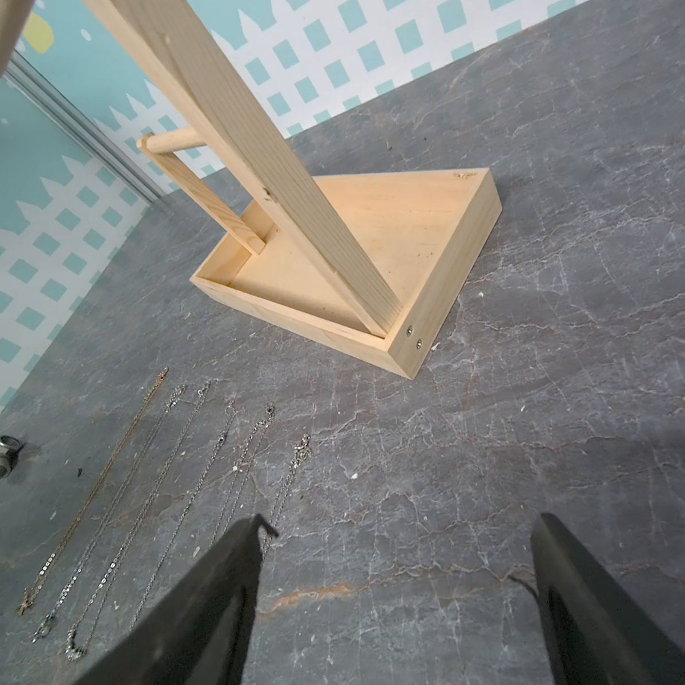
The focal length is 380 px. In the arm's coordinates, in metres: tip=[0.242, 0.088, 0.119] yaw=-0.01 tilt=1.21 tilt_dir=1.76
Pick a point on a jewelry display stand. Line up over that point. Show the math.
Jewelry display stand: pixel (343, 258)
Where the gripper would land: (509, 608)
Error right in the image ≈ -0.037 m
Error up in the image ≈ 0.134 m
Image right, in the arm's axes = (cos(yaw), sin(yaw)) = (cos(-0.01), sin(-0.01)) = (1.000, -0.010)
Image up, in the arm's axes = (-sin(yaw), cos(yaw)) = (0.010, 1.000)
Move = error right · image right + error up · image up = -0.037 · (1.000, -0.010) + 0.134 · (0.010, 1.000) = (-0.036, 0.134) m
Goal = tip + move = (0.242, 0.088) + (-0.036, 0.134) = (0.206, 0.222) m
Distance to move = √((-0.036)² + 0.134²) = 0.139 m
Already lined up (within 0.02 m)? 0.139 ≥ 0.02, so no
